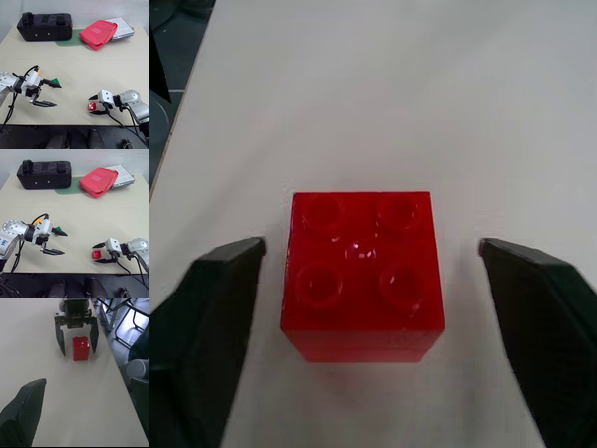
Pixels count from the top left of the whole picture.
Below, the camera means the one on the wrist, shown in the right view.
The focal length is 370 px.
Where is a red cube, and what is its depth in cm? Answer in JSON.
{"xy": [364, 270], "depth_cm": 7.8}
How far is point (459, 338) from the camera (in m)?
0.10
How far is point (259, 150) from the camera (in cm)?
13.6
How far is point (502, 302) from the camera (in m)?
0.09
